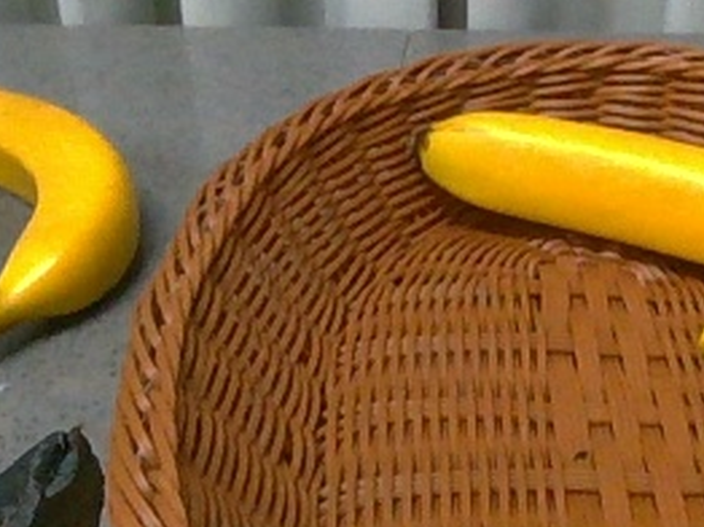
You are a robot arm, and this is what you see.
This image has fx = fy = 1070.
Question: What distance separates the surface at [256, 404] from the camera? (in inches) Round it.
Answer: It's roughly 12 in from the lens.

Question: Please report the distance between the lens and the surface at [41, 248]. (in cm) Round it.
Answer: Close to 38 cm.

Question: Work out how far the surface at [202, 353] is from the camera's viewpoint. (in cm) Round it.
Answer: 29 cm from the camera.

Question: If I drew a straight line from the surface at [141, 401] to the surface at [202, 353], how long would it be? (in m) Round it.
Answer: Straight line: 0.04 m.

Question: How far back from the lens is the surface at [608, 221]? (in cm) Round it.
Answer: 37 cm.

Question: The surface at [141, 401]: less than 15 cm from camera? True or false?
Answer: False.

